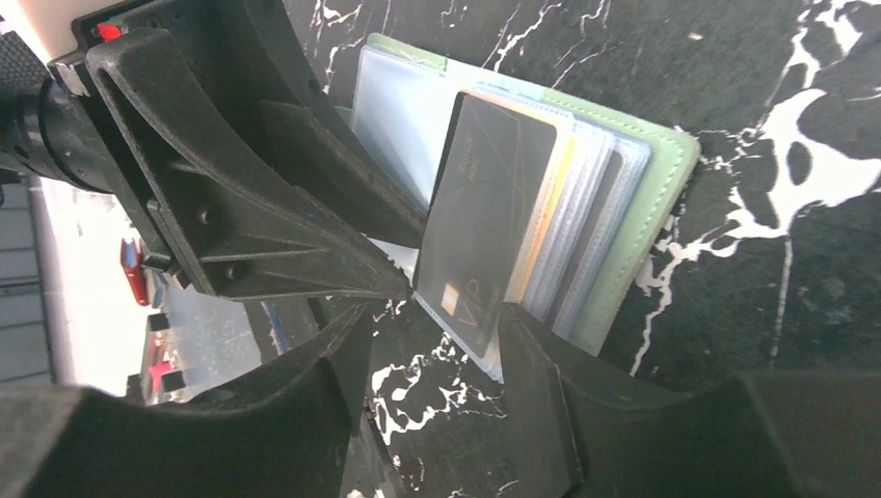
| the black card seen at (500,140) overall length | 8.5 cm |
| measured depth of the black card seen at (500,140) | 14.9 cm |
